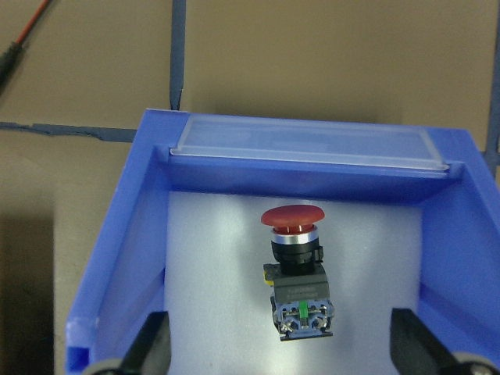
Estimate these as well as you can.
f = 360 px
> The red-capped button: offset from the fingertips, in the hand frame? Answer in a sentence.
Shift 1.3 centimeters right, 3.3 centimeters up and 5.9 centimeters forward.
